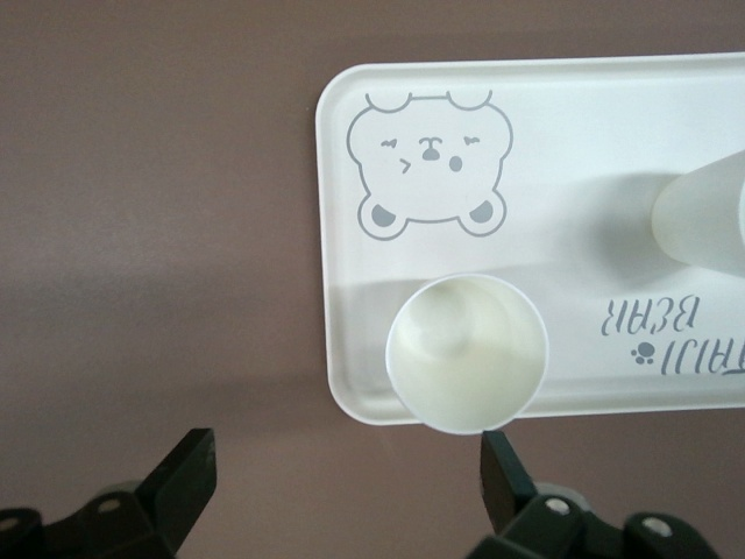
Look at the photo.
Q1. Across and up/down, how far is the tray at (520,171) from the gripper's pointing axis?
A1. Shift 10.1 centimetres to the right and 12.2 centimetres up.

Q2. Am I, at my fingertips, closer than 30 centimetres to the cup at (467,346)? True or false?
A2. True

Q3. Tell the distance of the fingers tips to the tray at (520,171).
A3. 20.6 centimetres away.

